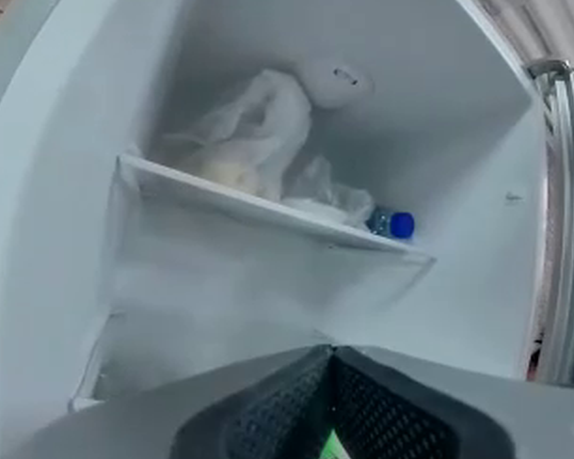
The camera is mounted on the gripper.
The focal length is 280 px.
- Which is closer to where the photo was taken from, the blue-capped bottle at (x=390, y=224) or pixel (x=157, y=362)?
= blue-capped bottle at (x=390, y=224)
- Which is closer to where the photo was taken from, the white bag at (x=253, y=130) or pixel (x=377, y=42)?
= pixel (x=377, y=42)
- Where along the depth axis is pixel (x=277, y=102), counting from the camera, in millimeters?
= 342
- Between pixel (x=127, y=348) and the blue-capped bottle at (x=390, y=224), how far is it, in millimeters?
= 484
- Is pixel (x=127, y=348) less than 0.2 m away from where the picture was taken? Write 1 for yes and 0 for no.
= 0
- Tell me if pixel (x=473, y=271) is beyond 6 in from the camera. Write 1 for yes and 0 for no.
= 1
